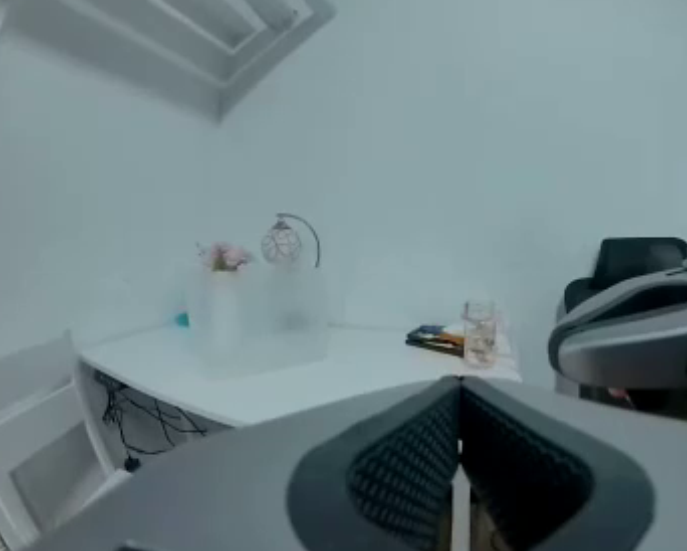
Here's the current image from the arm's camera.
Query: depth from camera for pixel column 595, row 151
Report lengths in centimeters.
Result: 69.9cm
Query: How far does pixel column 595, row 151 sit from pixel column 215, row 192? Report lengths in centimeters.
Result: 149.2cm
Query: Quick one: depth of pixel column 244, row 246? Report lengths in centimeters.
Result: 127.5cm
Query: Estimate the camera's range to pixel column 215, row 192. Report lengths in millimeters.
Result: 1313mm
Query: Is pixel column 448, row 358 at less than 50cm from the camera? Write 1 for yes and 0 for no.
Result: 0
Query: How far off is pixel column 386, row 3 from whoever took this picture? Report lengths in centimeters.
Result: 92.2cm
